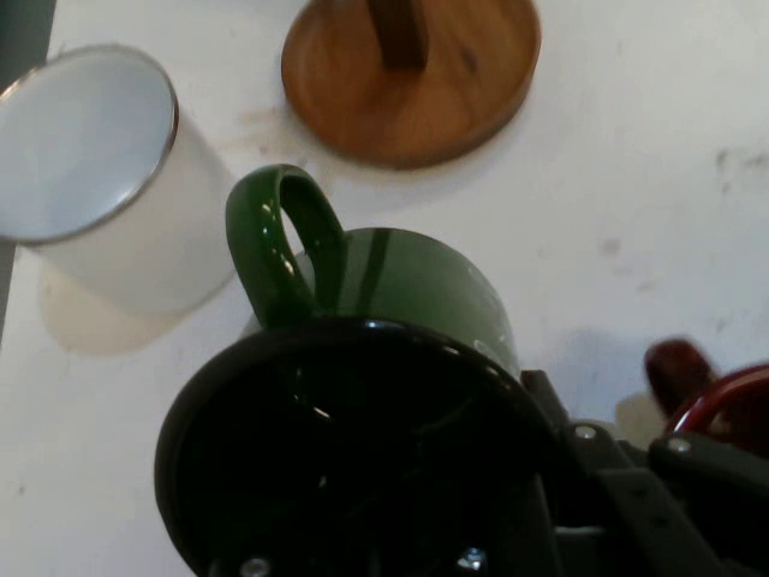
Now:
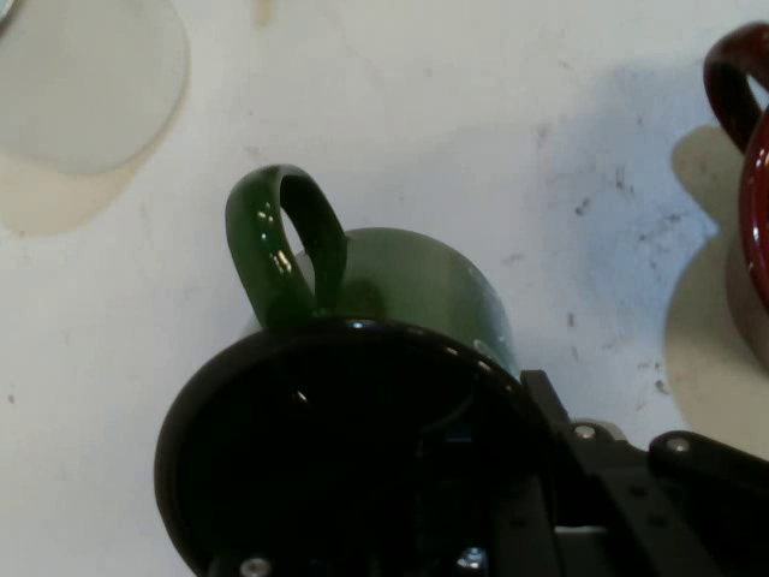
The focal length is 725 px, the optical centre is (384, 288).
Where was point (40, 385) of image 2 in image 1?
[49, 485]
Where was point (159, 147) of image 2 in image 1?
[205, 304]
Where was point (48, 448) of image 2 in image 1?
[42, 545]
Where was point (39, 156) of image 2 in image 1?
[108, 295]
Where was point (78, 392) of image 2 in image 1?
[82, 499]
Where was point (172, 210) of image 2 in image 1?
[203, 359]
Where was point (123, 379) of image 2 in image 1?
[124, 496]
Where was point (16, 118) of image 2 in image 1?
[106, 269]
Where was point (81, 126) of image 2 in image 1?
[151, 281]
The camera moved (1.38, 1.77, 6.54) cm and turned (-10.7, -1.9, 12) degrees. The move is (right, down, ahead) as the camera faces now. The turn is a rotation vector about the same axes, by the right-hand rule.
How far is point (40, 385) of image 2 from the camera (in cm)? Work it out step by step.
Same point in image 1: (49, 485)
Lens distortion: small
With the camera's turn undone = (49, 485) rotated by (10.7, 1.9, -12) degrees = (122, 403)
Shift in x = 122 − 40 = 82 px
Pixels from centre = 122 − 384 = -262 px
Depth = (focal length × move right − pixels from centre × move ahead) ÷ shift = (725 × 1.38 − (-262) × 6.54) ÷ 82 = (1000.5 − (-1713.48)) ÷ 82 = 2713.98 ÷ 82 = 33.1 cm
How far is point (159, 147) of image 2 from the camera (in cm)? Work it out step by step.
Same point in image 1: (205, 304)
Lens distortion: small
With the camera's turn undone = (205, 304) rotated by (10.7, 1.9, -12) degrees = (222, 204)
Shift in x = 222 − 159 = 63 px
Pixels from centre = 222 − 384 = -162 px
Depth = (focal length × move right − pixels from centre × move ahead) ÷ shift = (725 × 1.38 − (-162) × 6.54) ÷ 63 = (1000.5 − (-1059.48)) ÷ 63 = 2059.98 ÷ 63 = 32.7 cm
